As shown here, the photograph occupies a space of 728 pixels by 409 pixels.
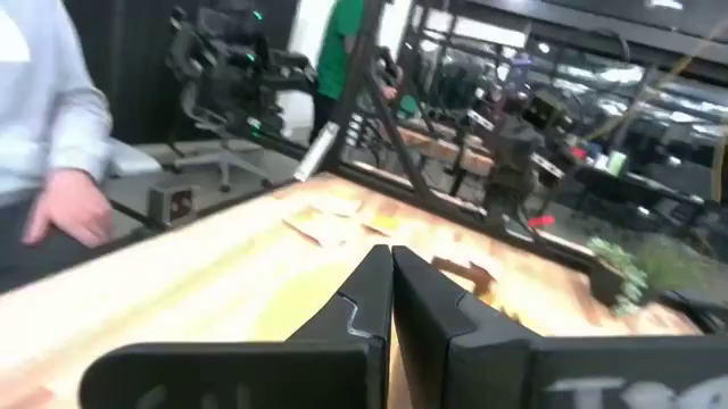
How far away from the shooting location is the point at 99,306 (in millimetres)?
302

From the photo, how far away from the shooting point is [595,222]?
3.665 meters

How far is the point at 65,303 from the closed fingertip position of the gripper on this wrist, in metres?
0.317

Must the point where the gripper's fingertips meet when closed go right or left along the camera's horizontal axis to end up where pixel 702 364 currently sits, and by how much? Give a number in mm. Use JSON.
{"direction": "right", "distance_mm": 22}

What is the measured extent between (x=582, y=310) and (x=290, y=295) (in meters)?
0.439

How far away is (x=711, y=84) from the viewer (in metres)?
3.614

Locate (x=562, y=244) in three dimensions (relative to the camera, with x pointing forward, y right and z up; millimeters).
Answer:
(745, 403, -80)

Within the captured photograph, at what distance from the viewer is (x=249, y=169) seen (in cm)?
313.1

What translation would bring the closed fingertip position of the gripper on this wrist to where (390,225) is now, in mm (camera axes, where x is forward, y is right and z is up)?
(531, 36, -16)

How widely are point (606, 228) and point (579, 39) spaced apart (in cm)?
195.7

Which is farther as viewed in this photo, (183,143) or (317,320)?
(183,143)

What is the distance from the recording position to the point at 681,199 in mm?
3412

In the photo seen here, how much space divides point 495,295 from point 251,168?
9.449 feet

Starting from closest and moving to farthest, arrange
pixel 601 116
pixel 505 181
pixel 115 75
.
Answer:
pixel 505 181
pixel 115 75
pixel 601 116

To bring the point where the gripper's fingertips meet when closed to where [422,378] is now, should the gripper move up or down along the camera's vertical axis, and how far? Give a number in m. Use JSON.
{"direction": "down", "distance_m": 0.018}

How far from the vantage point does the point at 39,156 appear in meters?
0.560

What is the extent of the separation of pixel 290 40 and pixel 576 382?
3843 mm

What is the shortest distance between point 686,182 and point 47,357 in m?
4.626

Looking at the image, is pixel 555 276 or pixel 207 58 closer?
pixel 555 276

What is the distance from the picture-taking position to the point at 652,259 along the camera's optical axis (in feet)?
1.800

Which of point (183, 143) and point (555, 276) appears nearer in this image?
point (555, 276)

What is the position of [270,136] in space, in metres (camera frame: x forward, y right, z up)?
(0.892, -0.225, 0.165)

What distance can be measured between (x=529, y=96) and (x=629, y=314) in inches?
14.91

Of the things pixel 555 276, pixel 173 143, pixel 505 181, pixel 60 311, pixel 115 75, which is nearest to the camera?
pixel 60 311

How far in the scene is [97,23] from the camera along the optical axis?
2316 millimetres

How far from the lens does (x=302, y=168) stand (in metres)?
0.764

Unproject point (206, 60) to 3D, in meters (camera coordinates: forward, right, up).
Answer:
(0.776, -0.331, 0.305)
